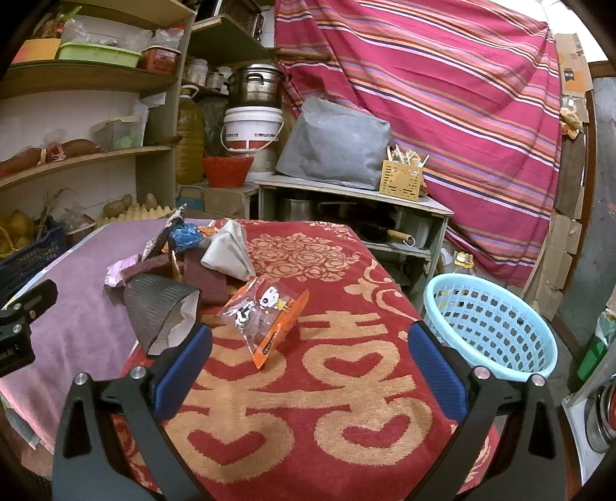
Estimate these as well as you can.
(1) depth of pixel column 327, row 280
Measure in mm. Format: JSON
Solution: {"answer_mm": 352}
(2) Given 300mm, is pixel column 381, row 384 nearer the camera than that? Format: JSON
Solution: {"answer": true}
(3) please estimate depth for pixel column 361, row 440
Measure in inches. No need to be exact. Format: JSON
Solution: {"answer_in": 5}
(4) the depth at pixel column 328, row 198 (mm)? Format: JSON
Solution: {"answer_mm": 1030}
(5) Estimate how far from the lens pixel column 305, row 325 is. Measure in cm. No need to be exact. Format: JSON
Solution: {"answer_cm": 26}
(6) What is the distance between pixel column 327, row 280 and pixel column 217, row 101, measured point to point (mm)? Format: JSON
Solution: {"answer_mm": 1210}
